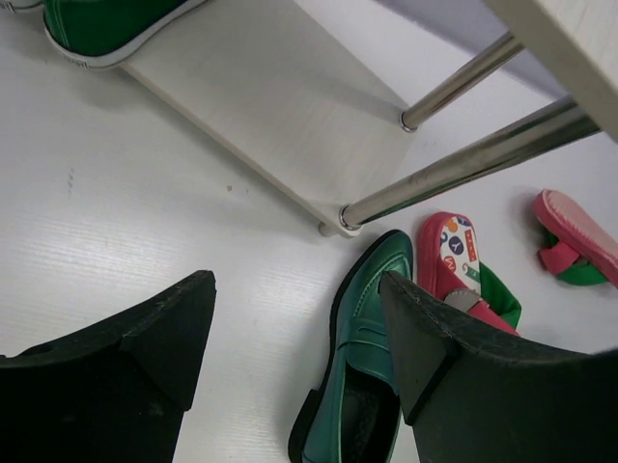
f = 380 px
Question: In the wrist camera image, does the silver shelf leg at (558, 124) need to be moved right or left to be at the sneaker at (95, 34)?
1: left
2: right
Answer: 1

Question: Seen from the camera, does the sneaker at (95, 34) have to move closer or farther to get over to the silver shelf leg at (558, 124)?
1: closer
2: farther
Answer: 1

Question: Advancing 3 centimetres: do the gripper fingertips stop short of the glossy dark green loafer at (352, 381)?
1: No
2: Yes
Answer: 2

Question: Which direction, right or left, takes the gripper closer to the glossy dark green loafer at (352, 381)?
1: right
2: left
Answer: 1

